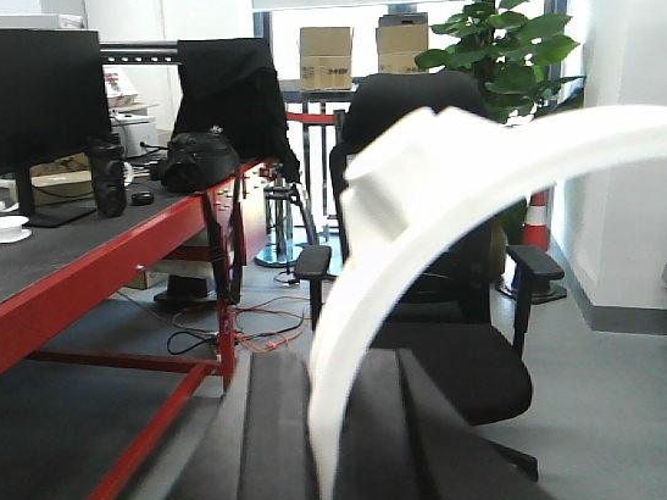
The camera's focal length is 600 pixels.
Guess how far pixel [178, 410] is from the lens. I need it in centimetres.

Estimated at 184.7 cm.

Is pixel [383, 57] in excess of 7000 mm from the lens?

No

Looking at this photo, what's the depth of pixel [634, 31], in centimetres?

About 202.3 cm from the camera.

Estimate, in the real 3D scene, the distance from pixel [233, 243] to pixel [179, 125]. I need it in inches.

My estimate is 21.0 in.

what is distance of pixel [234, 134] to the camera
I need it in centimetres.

About 212.5 cm.

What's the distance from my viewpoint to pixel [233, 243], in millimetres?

Pixel [233, 243] sits about 1917 mm away.

